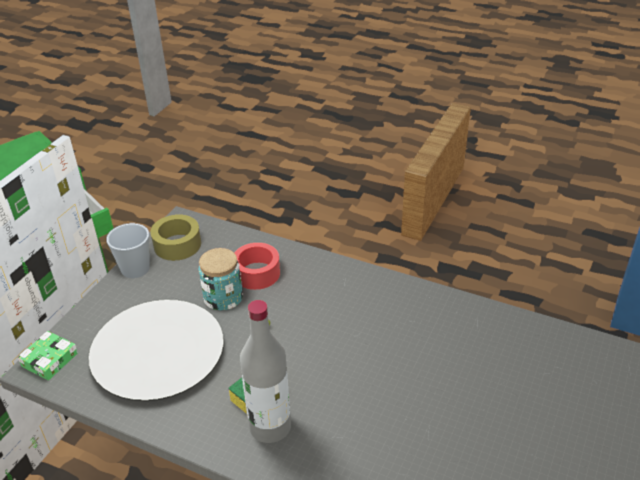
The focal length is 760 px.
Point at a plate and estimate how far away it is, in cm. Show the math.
Pixel: (156, 349)
Endpoints: (92, 370), (220, 328)
Apparent size = sqrt((220 - 92)^2 + (370 - 328)^2) = 135 px
Physical size: about 25.8 cm
Distance = focal length * physical size / apparent size = 760 * 25.8 / 135 = 145.2 cm
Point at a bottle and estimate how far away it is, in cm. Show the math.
Pixel: (265, 379)
Endpoints: (242, 373), (286, 369)
Apparent size = sqrt((286 - 242)^2 + (373 - 369)^2) = 44 px
Physical size: about 7.2 cm
Distance = focal length * physical size / apparent size = 760 * 7.2 / 44 = 124.4 cm
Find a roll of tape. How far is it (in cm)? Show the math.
Pixel: (177, 245)
Endpoints: (152, 242), (199, 232)
Apparent size = sqrt((199 - 152)^2 + (242 - 232)^2) = 48 px
Physical size: about 10.7 cm
Distance = focal length * physical size / apparent size = 760 * 10.7 / 48 = 169.4 cm
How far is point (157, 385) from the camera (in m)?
1.437
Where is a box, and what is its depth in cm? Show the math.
Pixel: (48, 355)
Endpoints: (31, 371), (64, 339)
Apparent size = sqrt((64 - 31)^2 + (371 - 339)^2) = 46 px
Physical size: about 8.5 cm
Distance = focal length * physical size / apparent size = 760 * 8.5 / 46 = 140.4 cm
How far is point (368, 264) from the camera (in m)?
1.700
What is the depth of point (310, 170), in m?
3.280
